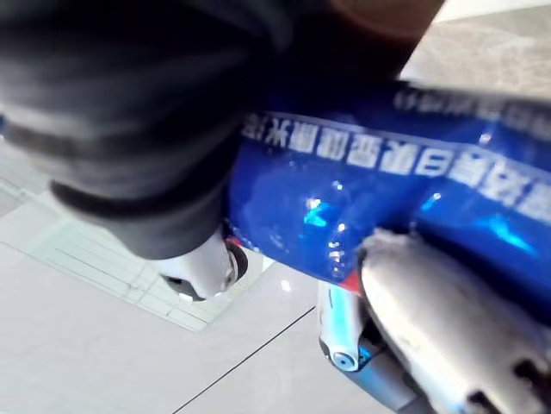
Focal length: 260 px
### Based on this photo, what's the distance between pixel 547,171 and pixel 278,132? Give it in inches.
~2 in

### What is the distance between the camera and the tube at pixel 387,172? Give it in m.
~0.06 m

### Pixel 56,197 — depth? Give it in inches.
~3 in

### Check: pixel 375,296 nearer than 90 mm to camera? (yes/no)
yes

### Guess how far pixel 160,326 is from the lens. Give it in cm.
~84 cm

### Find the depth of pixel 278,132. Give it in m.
~0.07 m

